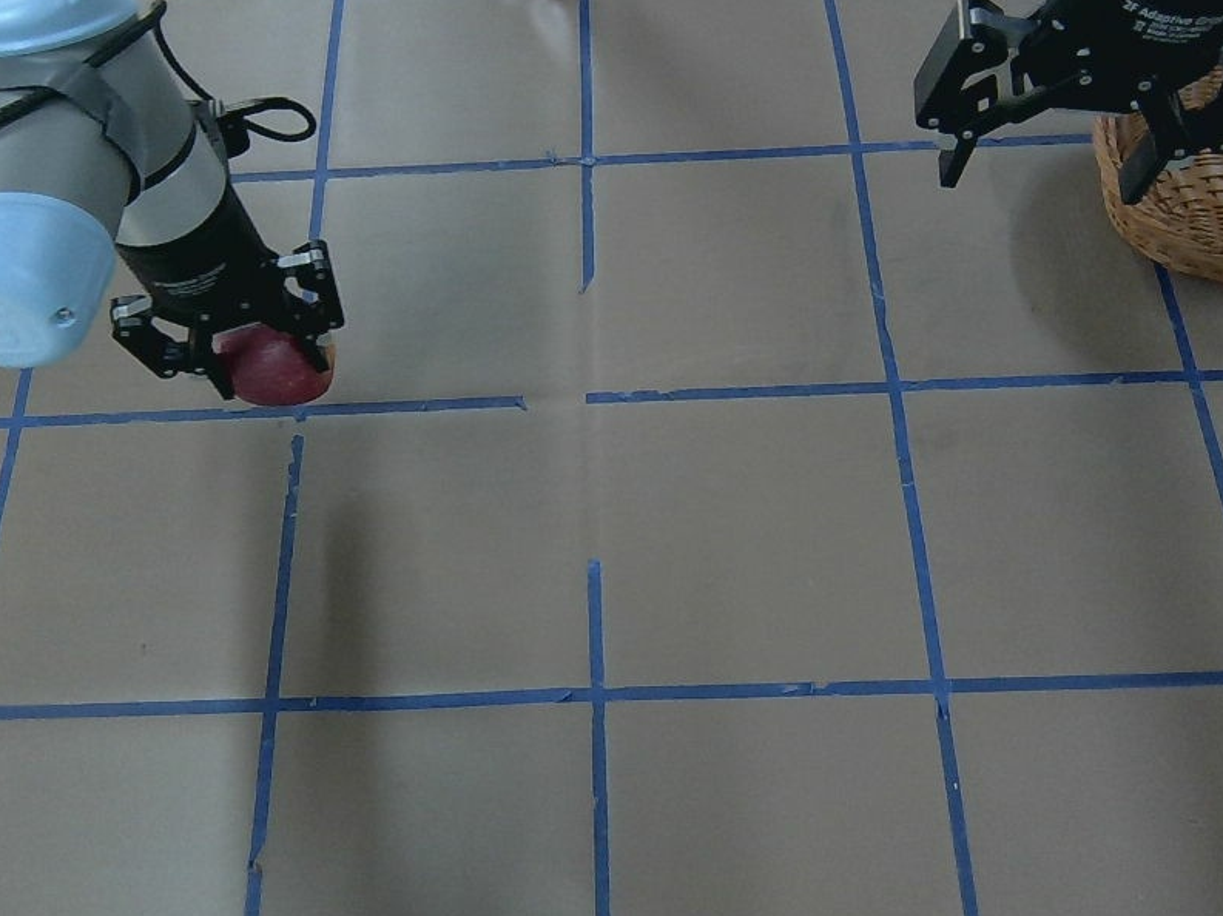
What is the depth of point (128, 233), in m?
0.566
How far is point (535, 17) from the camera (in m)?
1.054
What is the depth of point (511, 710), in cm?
78.2
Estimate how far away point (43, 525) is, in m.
0.868
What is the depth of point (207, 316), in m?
0.658
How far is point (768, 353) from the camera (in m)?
0.894
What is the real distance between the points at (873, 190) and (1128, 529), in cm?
35.1
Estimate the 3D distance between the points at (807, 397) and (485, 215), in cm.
32.6
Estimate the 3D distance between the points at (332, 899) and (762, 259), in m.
0.603
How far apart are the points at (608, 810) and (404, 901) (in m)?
0.152
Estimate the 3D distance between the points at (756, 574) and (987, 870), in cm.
24.9
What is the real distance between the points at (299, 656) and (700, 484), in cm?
33.3
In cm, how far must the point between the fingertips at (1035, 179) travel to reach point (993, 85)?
7.4
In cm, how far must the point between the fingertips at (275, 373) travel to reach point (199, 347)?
7.7
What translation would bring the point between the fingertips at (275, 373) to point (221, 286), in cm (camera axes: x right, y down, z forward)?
0.5, -4.5, -13.3
